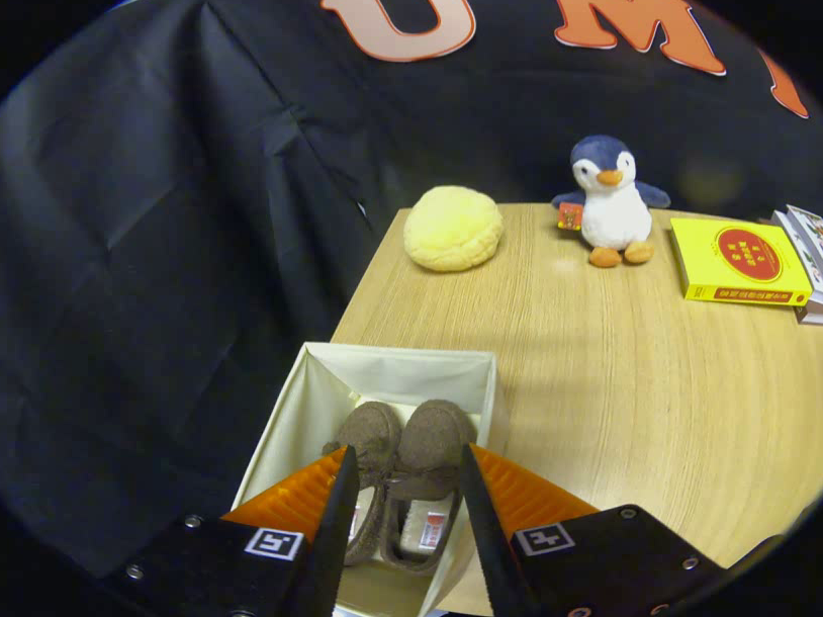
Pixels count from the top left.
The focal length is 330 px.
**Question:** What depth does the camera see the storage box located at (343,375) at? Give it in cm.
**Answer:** roughly 34.5 cm

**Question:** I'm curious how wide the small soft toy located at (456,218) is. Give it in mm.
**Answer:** roughly 156 mm

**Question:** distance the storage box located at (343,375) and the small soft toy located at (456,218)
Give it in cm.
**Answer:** roughly 31.3 cm

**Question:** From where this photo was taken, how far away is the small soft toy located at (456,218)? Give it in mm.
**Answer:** roughly 481 mm

